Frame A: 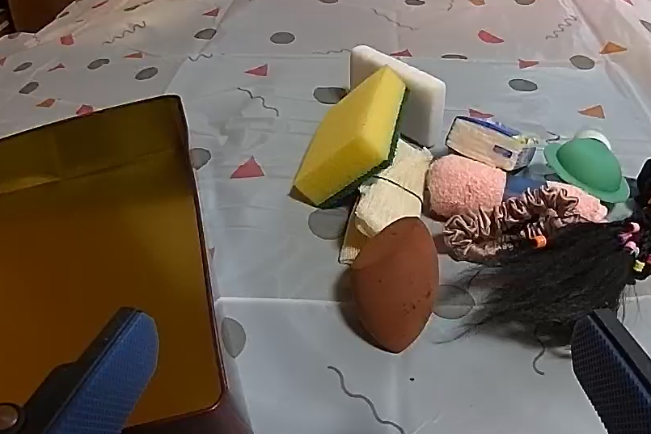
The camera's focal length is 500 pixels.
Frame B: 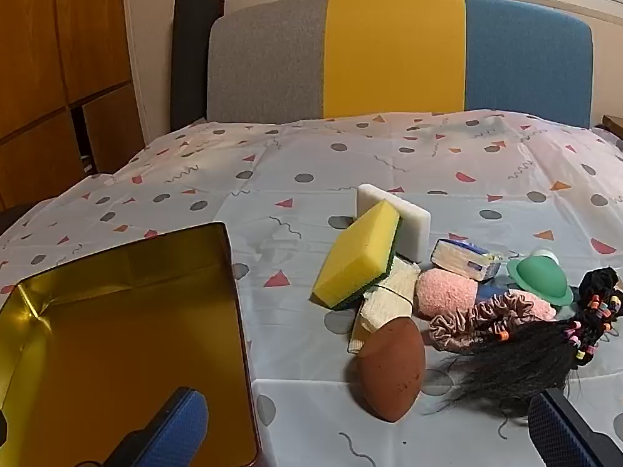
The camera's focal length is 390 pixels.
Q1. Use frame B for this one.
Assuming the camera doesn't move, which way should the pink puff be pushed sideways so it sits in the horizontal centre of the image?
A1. Left

